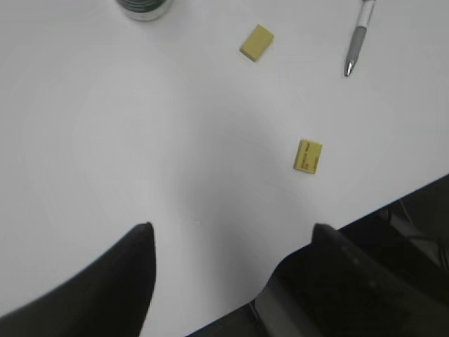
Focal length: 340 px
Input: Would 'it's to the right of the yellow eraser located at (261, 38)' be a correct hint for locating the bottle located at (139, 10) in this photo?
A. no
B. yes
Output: A
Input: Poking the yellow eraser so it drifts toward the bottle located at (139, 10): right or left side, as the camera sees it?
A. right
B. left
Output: A
